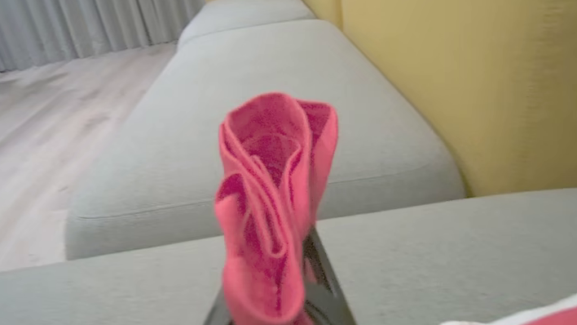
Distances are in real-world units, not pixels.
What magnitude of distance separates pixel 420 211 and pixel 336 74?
0.465 m

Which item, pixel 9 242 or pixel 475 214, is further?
pixel 9 242

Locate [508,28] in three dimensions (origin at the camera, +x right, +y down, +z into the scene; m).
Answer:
(0.240, -0.145, 0.456)

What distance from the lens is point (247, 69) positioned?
35.03 inches

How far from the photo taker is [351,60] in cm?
90.8

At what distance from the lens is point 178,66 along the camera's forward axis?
1070 mm

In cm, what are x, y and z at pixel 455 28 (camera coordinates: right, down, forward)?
(22.5, -17.9, 56.4)

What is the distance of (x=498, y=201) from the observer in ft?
1.299

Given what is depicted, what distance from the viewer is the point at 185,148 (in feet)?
1.935

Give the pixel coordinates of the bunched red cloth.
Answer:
(267, 202)

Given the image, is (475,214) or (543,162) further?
(543,162)

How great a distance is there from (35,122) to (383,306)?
7.390 ft

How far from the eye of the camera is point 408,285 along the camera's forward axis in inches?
11.18

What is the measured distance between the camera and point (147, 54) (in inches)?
123.88

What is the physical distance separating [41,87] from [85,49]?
86.0cm

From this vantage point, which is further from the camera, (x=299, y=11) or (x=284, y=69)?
(x=299, y=11)

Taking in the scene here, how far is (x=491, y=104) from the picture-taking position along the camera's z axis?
1.638 feet

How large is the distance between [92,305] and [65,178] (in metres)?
1.269
